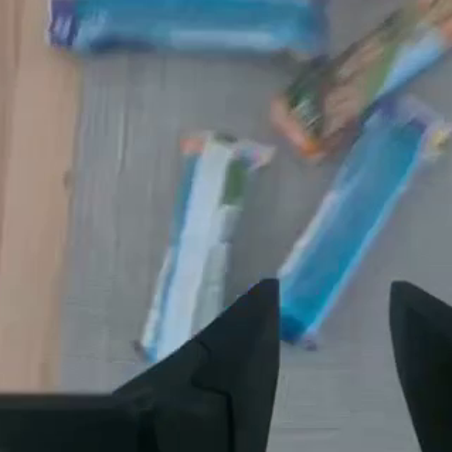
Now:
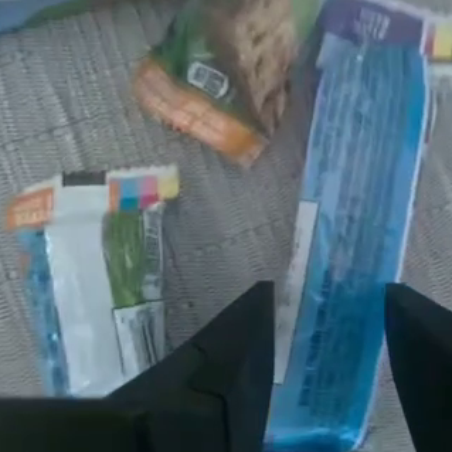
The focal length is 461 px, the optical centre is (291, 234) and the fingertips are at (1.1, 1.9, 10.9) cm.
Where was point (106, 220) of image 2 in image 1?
[229, 164]
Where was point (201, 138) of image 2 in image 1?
[291, 141]
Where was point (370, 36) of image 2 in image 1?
[400, 120]
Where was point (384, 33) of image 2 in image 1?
[409, 121]
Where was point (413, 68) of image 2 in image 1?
[411, 143]
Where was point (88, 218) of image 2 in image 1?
[220, 160]
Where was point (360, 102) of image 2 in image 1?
[377, 150]
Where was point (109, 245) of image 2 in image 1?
[225, 176]
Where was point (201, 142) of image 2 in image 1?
[291, 142]
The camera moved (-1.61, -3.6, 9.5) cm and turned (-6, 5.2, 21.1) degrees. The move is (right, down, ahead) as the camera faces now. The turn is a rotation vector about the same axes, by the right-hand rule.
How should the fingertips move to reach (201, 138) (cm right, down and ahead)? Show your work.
Same point in image 1: (291, 141)
Lens distortion: small
With the camera's turn undone = (291, 141) rotated by (6, -5.2, -21.1) degrees = (206, 104)
Shift in y = 104 - 138 = -34 px
Pixels from centre = 104 - 234 = -130 px
Depth = (focal length × move down - pixels from centre × move ahead) / shift = (461 × (-3.6) - (-130) × 9.5) / (-34) = (-1659.6 - (-1235)) / (-34) = -424.6 / (-34) = 12.5 cm
Right of the camera = (x - centre x) × depth / focal length = (201 - 291) × 12.5 / 461 = -2.4 cm
Down from the camera = (y - centre y) × depth / focal length = (138 - 234) × 12.5 / 461 = -2.6 cm
Offset = (right, down, depth) - fingertips = (-2.4, -2.6, 12.5) - (1.1, 1.9, 10.9) = (-3.5, -4.5, 1.6) cm
Is that point where the fingertips would close? no
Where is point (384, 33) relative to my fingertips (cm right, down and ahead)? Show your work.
Same point in image 1: (409, 121)
Lens distortion: small
With the camera's turn undone = (409, 121) rotated by (6, -5.2, -21.1) degrees = (311, 43)
Shift in x = 311 - 384 = -73 px
Pixels from centre = 311 - 291 = 20 px
Depth = (focal length × move right - pixels from centre × move ahead) / shift = (461 × (-1.61) - 20 × 9.5) / (-73) = (-742.21 - 190) / (-73) = -932.21 / (-73) = 12.8 cm
Right of the camera = (x - centre x) × depth / focal length = (384 - 291) × 12.8 / 461 = 2.6 cm
Down from the camera = (y - centre y) × depth / focal length = (33 - 234) × 12.8 / 461 = -5.6 cm
Offset = (right, down, depth) - fingertips = (2.6, -5.6, 12.8) - (1.1, 1.9, 10.9) = (1.5, -7.5, 1.9) cm
Is that point where the fingertips would close? no
